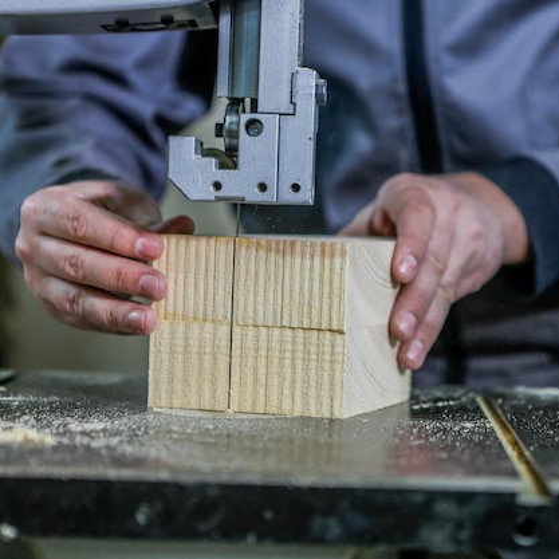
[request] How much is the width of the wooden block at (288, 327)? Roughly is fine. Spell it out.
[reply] Eleven centimetres.
